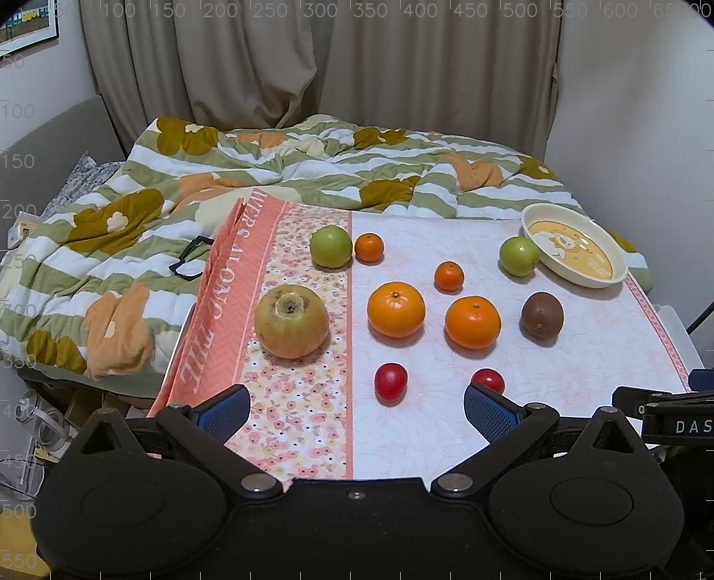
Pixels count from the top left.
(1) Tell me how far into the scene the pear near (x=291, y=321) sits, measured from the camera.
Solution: Approximately 11.5 inches
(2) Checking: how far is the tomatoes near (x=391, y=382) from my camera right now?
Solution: Approximately 11.3 inches
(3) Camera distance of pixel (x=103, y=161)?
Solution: Approximately 42.6 inches
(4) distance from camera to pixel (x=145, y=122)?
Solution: Approximately 46.0 inches
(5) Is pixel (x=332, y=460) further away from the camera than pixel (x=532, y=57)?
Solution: No
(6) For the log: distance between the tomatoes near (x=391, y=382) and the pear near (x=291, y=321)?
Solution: Approximately 4.1 inches
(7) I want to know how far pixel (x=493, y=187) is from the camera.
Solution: Approximately 38.2 inches
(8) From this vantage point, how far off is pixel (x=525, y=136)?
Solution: Approximately 53.0 inches
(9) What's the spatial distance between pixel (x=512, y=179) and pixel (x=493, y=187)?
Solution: Approximately 4.5 inches
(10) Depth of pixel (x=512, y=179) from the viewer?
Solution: Approximately 39.4 inches
